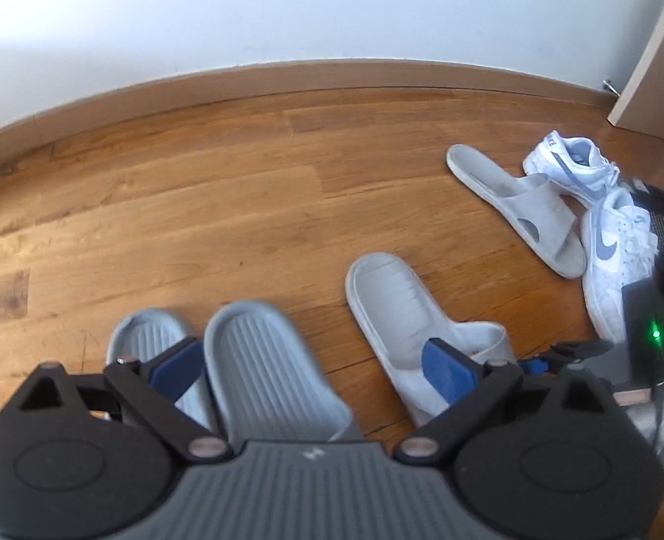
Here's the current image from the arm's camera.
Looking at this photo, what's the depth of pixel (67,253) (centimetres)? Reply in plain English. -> Roughly 30.9 cm from the viewpoint.
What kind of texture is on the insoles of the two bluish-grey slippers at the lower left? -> Parallel ridges
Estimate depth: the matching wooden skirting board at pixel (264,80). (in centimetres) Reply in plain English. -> The matching wooden skirting board at pixel (264,80) sits about 46.9 cm away.
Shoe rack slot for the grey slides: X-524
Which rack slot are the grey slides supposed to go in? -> X-524
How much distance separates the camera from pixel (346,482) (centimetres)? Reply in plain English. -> The camera is 5.3 cm from pixel (346,482).
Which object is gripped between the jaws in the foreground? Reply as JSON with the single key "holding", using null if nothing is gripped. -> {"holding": null}
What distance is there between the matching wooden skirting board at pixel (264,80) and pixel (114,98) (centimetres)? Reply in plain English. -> Roughly 22.5 cm.
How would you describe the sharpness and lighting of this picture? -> The picture is evenly lit but slightly soft, without crisp fine detail.
